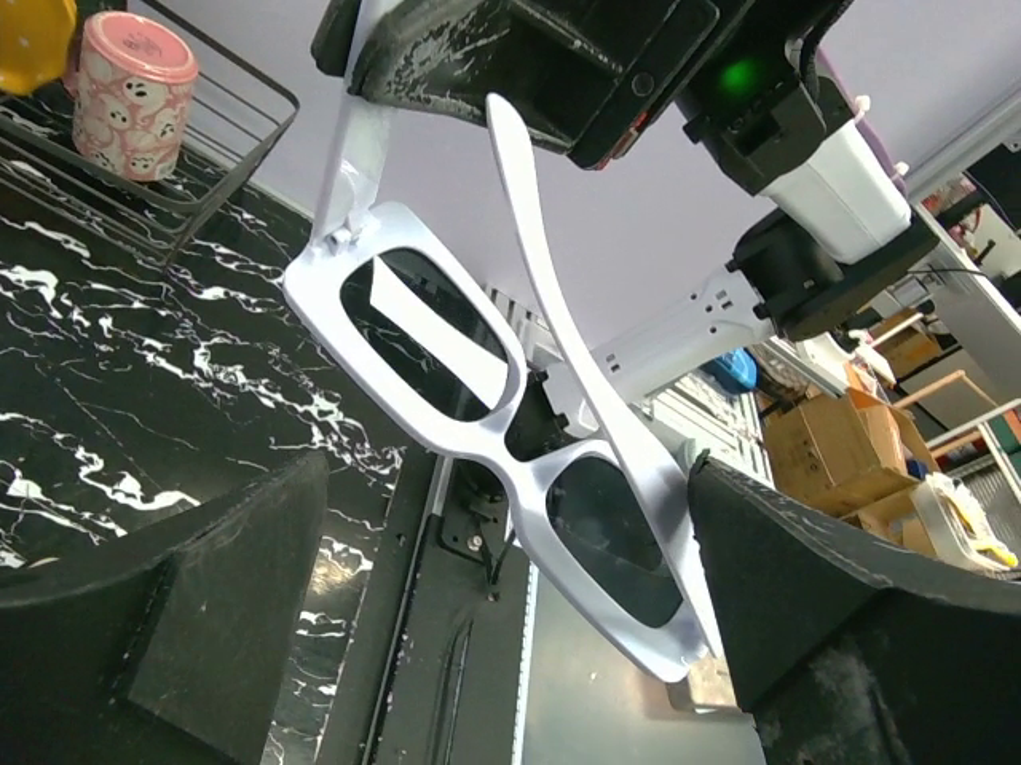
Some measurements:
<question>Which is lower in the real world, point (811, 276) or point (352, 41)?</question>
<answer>point (811, 276)</answer>
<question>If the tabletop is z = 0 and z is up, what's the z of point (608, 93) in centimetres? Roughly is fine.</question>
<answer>approximately 45 centimetres</answer>
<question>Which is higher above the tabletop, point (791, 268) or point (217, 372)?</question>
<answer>point (791, 268)</answer>
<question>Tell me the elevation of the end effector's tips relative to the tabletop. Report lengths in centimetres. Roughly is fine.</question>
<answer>approximately 39 centimetres</answer>
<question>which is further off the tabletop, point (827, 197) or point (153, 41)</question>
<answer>point (827, 197)</answer>
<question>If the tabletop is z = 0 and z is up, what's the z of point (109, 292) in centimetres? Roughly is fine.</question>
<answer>approximately 0 centimetres</answer>
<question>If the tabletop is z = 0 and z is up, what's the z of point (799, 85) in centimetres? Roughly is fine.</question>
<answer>approximately 47 centimetres</answer>
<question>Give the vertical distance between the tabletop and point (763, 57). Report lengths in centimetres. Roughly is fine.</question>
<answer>approximately 47 centimetres</answer>
